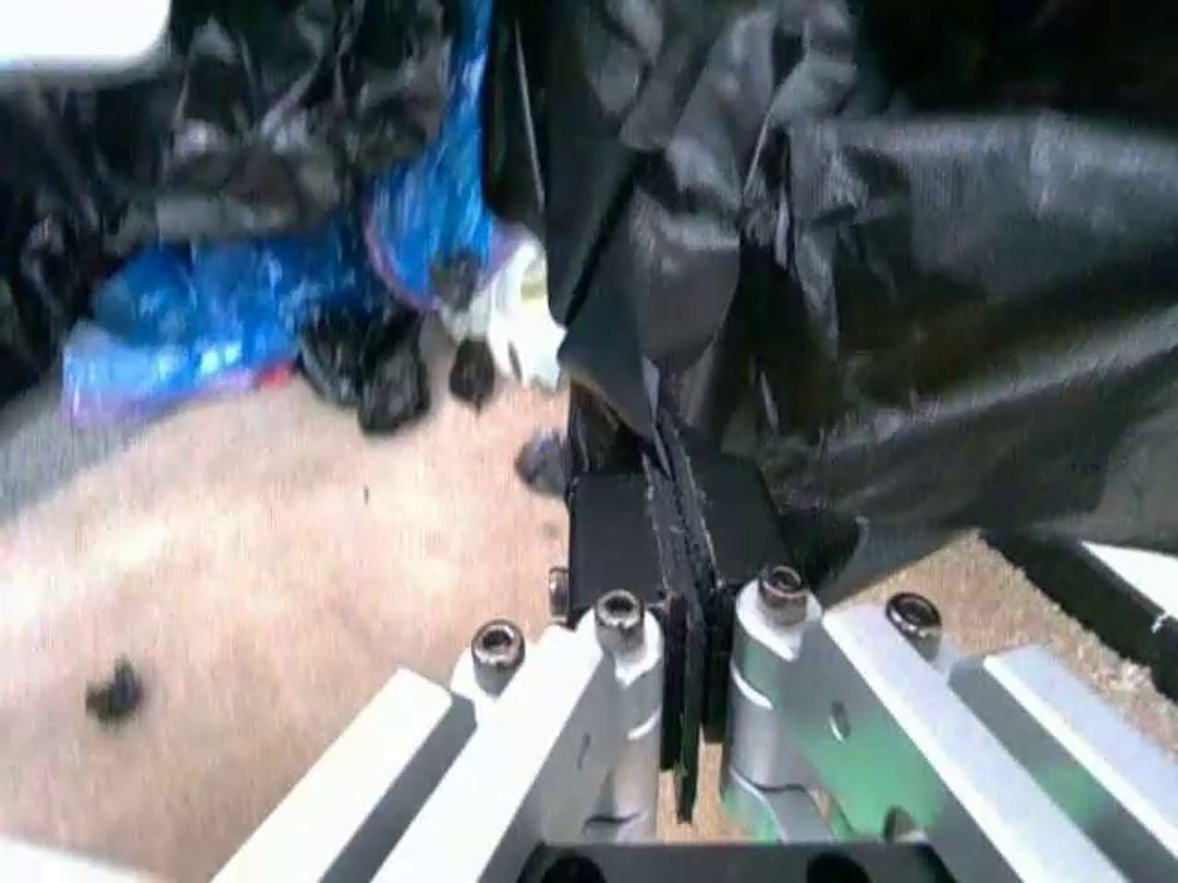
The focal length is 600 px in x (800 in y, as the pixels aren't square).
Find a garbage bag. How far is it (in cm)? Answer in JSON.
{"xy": [197, 317], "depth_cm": 63.3}
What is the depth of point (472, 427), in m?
0.643
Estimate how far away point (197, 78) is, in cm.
52.4
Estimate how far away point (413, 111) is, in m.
0.559
